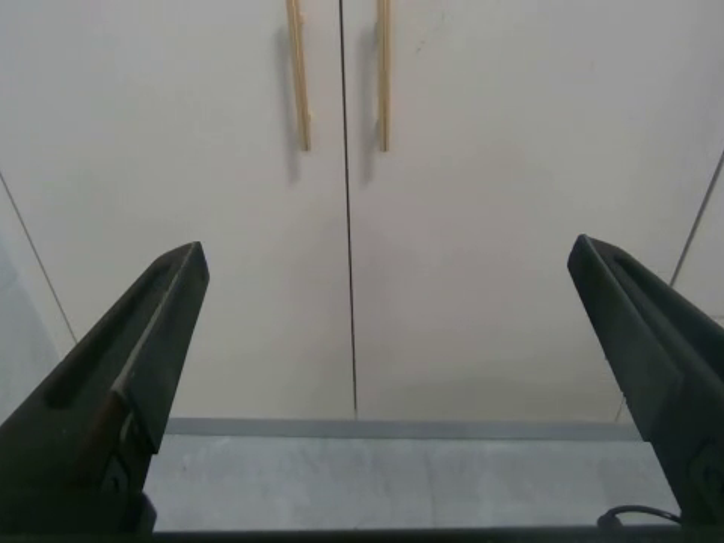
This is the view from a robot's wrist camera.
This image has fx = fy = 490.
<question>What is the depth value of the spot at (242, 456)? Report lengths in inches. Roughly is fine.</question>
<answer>It's 33 inches away.</answer>
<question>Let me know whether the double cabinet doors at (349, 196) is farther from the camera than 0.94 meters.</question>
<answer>Nope</answer>
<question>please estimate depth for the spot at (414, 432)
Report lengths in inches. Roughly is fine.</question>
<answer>About 33 inches.</answer>
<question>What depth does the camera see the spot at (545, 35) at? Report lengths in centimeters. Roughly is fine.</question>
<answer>46 centimeters or so.</answer>
